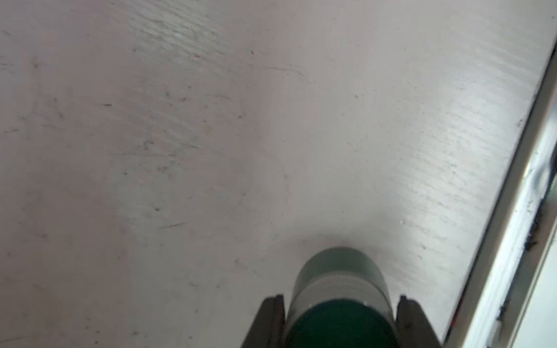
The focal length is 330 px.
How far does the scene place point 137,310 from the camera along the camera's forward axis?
6.20 inches

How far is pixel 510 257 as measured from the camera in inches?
4.73

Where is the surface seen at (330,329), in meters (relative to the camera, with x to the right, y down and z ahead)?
(0.013, 0.034, 0.081)

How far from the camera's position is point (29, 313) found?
169 millimetres

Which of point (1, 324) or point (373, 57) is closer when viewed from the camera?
point (373, 57)

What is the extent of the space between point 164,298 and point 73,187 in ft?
0.188

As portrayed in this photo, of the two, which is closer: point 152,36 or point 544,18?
point 544,18

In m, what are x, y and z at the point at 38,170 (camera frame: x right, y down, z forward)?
(-0.097, -0.003, 0.160)

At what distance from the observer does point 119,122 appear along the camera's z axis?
0.149 meters

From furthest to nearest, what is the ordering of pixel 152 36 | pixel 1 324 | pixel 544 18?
pixel 1 324 → pixel 152 36 → pixel 544 18

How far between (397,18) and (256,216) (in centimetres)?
9.3

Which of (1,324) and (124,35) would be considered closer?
(124,35)

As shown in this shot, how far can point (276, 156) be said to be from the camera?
135 mm

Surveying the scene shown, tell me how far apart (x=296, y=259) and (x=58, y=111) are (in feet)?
0.374

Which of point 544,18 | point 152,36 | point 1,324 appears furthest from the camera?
point 1,324

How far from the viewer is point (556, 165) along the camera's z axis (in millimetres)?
112

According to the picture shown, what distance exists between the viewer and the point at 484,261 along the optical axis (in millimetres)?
122

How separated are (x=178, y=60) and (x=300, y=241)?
8.5cm

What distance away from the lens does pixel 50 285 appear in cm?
16.5

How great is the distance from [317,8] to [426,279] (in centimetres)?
11.1

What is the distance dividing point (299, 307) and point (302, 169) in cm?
5.7

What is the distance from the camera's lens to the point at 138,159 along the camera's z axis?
0.149 m

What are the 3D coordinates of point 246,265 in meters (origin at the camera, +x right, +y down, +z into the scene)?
(-0.011, 0.034, 0.144)
